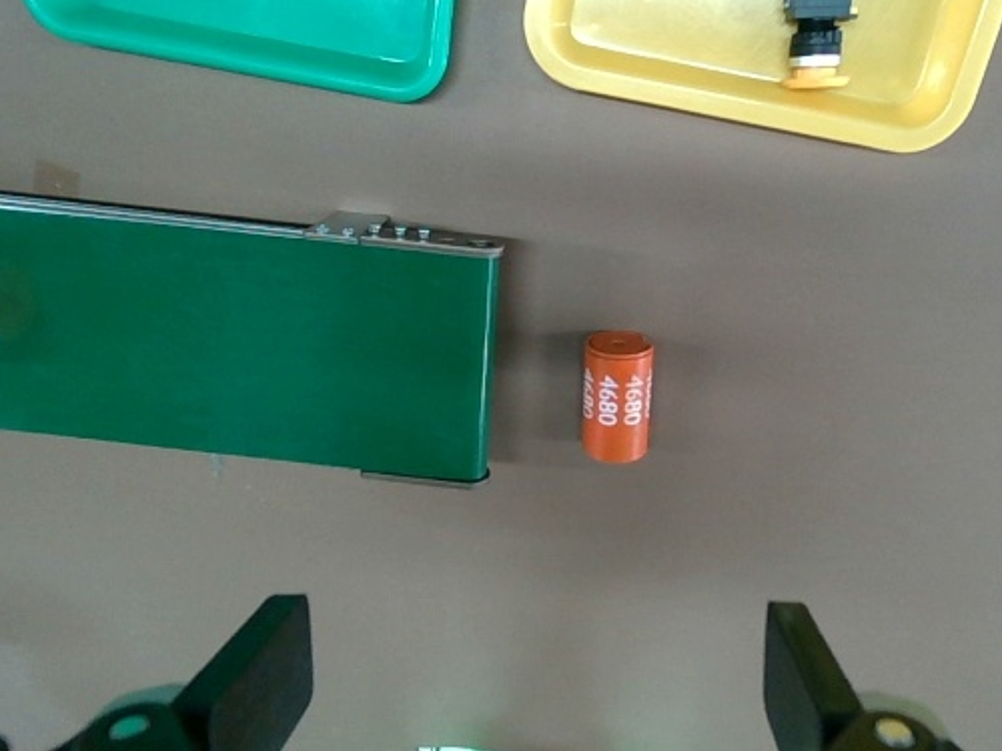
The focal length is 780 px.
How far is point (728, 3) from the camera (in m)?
0.459
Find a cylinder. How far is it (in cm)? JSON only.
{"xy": [616, 359], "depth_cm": 50.0}
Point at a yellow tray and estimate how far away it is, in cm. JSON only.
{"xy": [646, 19], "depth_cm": 46.3}
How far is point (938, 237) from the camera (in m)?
0.502
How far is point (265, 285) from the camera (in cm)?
45.8
